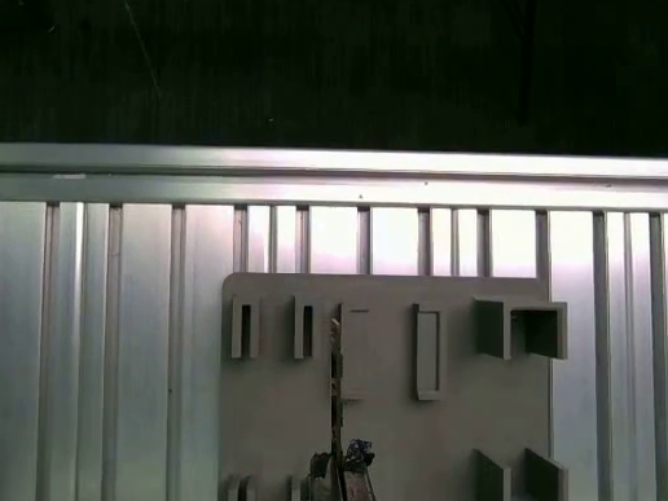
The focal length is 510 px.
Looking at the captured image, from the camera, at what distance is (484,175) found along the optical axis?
34.4 centimetres

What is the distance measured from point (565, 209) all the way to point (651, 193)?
61 millimetres

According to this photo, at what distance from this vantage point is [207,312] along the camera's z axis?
317mm

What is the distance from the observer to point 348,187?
13.11 inches

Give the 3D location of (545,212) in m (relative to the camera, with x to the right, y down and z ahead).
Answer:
(0.140, -0.025, 0.348)

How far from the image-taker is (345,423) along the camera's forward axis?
1.032 feet

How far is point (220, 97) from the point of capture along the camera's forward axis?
109.0 cm

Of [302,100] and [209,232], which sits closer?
[209,232]

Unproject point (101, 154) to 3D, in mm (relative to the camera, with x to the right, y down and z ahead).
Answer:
(-148, -61, 318)

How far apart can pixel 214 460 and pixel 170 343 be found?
78 millimetres

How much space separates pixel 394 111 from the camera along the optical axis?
1.125 meters

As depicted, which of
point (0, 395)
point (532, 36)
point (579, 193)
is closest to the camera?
point (0, 395)

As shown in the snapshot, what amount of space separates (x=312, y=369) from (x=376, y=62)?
954mm

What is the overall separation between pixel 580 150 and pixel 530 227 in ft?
3.068

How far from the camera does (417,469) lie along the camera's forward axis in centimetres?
31.9

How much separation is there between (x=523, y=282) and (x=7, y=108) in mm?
1133

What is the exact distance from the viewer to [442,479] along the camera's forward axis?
0.319 meters

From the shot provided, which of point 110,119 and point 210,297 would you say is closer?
point 210,297

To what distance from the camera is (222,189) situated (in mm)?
325

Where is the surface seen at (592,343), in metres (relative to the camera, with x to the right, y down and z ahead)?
(0.169, 0.061, 0.342)

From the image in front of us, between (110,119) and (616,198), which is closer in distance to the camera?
(616,198)

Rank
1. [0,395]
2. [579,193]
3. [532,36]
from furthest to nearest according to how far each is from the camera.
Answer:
[532,36]
[579,193]
[0,395]

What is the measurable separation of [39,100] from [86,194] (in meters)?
0.923
